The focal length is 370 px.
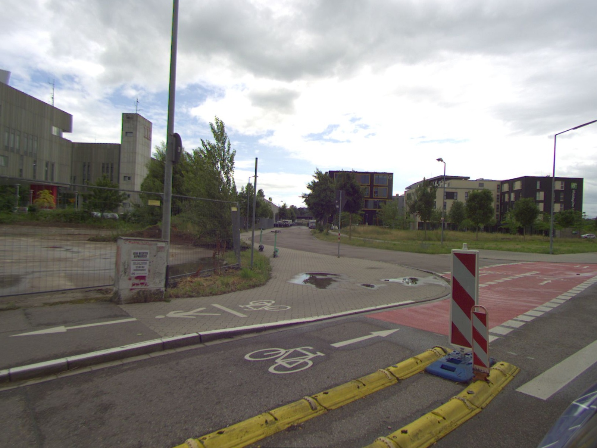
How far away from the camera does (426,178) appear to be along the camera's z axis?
42780mm

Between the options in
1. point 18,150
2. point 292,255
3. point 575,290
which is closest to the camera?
point 575,290

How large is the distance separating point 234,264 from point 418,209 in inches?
1379

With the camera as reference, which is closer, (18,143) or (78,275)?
(78,275)

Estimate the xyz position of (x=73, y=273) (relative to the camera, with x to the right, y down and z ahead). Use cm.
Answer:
(-563, 120, 910)

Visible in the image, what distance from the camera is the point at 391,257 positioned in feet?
62.9

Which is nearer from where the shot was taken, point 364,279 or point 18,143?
point 364,279

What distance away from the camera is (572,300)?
878 cm

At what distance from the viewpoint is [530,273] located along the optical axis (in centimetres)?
1411

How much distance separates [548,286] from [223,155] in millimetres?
14303

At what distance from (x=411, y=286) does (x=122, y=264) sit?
727cm

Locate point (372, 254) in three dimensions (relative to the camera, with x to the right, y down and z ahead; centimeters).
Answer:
(405, 161, 2051)

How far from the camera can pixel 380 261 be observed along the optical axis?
55.4ft

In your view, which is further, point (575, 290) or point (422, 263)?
point (422, 263)

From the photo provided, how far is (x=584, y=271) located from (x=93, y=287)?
1764 cm

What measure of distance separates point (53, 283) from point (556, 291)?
40.0ft

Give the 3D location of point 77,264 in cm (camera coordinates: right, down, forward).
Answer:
(-654, 115, 1076)

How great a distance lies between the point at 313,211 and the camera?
53016 millimetres

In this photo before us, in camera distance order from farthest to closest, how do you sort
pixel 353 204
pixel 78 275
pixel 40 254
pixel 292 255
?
pixel 353 204
pixel 292 255
pixel 40 254
pixel 78 275

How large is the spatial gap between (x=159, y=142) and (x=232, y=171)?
22067mm

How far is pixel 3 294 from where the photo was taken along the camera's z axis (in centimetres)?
579

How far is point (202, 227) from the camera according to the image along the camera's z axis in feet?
66.5

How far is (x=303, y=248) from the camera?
23681 mm
